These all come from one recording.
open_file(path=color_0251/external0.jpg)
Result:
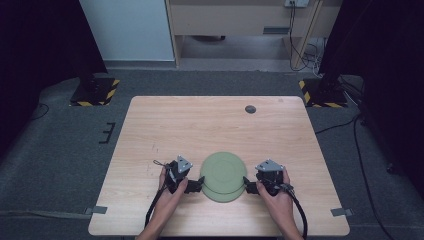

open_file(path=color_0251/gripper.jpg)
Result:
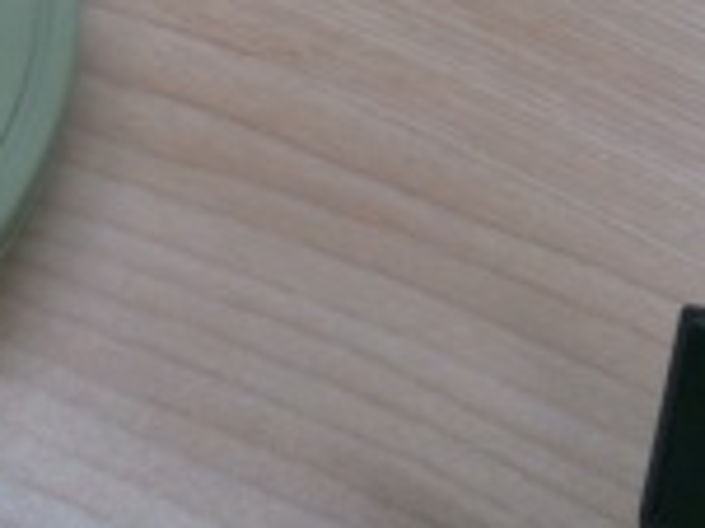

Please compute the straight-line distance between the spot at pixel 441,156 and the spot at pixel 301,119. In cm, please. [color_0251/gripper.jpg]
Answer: 2.1
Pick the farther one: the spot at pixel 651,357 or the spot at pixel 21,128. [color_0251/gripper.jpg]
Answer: spot at pixel 651,357
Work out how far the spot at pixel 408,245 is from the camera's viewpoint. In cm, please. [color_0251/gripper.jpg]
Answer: 14.6
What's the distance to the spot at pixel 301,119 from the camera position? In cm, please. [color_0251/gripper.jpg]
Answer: 15.2
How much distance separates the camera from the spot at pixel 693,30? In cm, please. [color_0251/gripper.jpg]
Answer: 18.7
